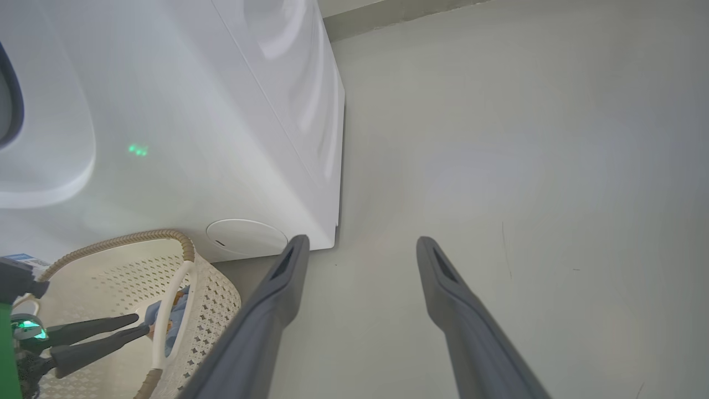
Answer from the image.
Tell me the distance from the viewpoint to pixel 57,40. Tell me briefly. The z-distance from the camera to pixel 57,40 is 16.3 centimetres.
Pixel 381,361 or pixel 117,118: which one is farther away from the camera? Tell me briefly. Comparing pixel 381,361 with pixel 117,118, the object at greater depth is pixel 381,361.
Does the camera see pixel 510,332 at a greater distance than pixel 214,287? Nope.
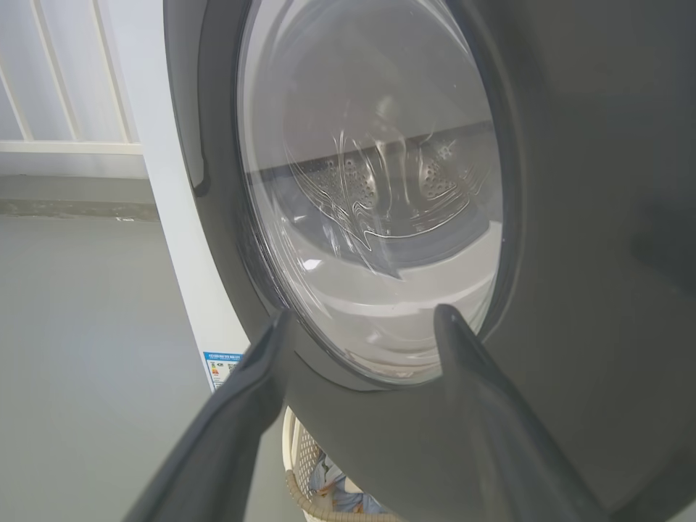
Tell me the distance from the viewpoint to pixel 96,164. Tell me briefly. The z-distance from the camera to pixel 96,164 is 125.9 centimetres.
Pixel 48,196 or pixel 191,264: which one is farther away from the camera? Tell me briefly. Comparing pixel 48,196 with pixel 191,264, the object at greater depth is pixel 48,196.
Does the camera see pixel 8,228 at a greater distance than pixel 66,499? Yep.
